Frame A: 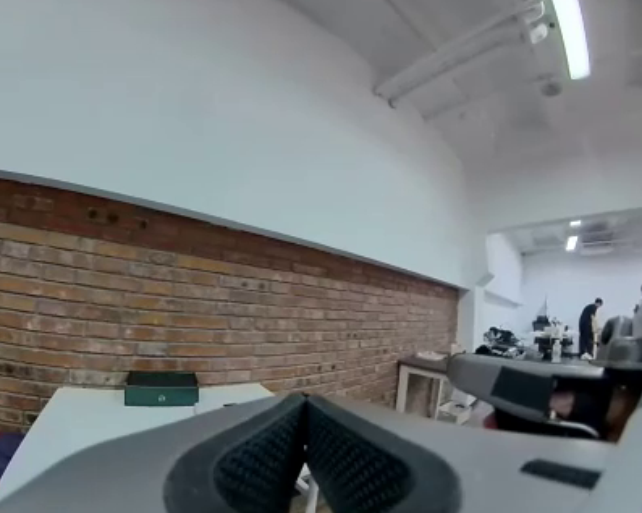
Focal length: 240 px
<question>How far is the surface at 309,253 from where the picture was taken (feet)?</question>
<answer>4.3 ft</answer>
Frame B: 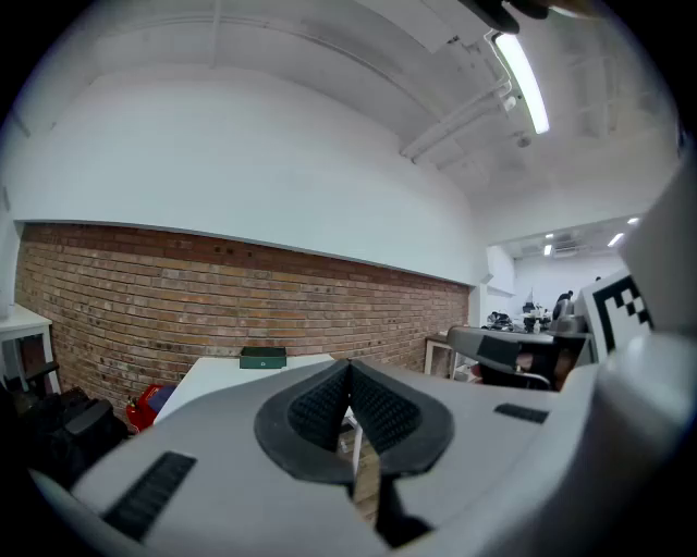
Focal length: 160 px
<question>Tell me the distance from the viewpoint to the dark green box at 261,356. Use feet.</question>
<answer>2.5 ft</answer>
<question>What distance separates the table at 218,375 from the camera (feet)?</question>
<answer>1.9 ft</answer>
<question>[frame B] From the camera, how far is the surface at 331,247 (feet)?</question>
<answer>3.4 ft</answer>
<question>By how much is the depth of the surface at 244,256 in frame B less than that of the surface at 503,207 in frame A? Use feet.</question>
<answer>5.8 ft</answer>
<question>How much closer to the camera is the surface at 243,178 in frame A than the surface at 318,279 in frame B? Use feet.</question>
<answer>0.5 ft</answer>
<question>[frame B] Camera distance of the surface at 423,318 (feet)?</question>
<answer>5.5 ft</answer>
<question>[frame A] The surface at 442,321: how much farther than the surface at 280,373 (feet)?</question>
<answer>4.1 ft</answer>
